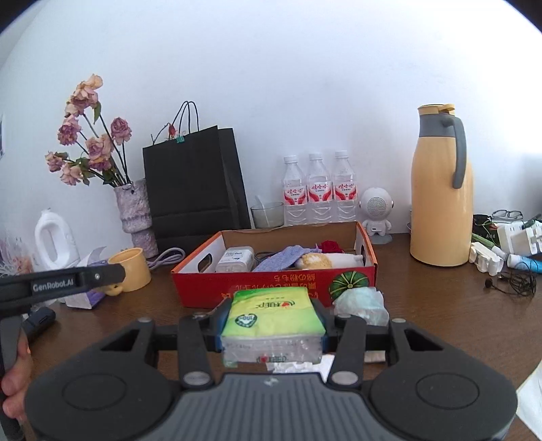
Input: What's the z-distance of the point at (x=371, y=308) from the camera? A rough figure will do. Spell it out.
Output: twenty-eight centimetres
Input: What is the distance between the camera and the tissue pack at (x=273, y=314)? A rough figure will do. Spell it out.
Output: eleven centimetres
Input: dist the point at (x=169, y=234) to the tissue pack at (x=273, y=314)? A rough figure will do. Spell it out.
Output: sixty-two centimetres
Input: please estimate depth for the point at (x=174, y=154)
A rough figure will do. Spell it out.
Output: fifty-nine centimetres
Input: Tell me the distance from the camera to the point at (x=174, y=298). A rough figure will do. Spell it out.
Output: forty-seven centimetres
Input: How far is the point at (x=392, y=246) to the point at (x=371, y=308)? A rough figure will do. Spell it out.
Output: thirty-three centimetres
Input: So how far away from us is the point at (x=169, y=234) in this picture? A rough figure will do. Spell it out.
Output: sixty-six centimetres
